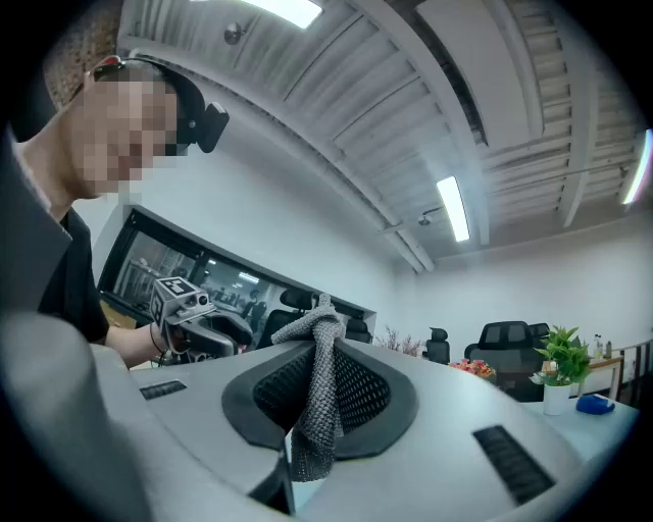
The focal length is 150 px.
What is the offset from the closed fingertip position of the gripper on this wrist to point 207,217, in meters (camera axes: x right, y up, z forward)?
(-1.195, 0.503, 1.228)

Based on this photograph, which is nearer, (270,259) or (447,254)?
(270,259)

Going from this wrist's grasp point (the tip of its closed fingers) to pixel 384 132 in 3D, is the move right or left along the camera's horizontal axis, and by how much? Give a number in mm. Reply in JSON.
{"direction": "right", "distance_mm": 733}

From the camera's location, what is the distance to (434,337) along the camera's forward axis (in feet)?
5.55

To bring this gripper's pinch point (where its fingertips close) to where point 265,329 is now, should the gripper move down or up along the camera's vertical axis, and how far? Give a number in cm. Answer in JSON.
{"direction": "down", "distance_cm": 57.0}

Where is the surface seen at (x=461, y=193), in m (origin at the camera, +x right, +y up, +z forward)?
(2.092, 1.044, 1.788)

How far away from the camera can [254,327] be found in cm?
168.7

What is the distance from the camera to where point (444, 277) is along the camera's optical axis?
8.995 feet

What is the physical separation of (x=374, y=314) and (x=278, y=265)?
84.74 inches

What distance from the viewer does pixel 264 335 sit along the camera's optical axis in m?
1.25

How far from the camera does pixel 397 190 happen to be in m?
2.22

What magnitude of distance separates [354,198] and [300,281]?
1.28 m

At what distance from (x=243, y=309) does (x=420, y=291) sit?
331.8 centimetres

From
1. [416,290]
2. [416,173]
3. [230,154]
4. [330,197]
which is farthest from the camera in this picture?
[416,290]

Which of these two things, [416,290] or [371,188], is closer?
[371,188]

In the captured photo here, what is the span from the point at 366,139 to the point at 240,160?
1617 millimetres

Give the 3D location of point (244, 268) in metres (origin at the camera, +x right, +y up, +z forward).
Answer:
(-0.951, -0.086, 1.708)

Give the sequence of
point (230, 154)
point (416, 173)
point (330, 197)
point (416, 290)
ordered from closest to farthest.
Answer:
point (230, 154), point (416, 173), point (330, 197), point (416, 290)

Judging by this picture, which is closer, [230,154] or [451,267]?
[230,154]

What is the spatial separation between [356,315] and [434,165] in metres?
2.77

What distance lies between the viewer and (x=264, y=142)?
178.6 centimetres

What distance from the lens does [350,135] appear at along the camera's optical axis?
5.394 feet

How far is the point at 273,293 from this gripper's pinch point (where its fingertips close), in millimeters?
1938

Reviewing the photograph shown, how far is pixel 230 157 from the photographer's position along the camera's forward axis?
58.73 inches

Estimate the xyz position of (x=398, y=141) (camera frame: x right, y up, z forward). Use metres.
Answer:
(0.925, 1.513, 1.544)

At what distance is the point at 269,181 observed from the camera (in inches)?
70.97

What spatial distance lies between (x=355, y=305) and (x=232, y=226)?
7.151 ft
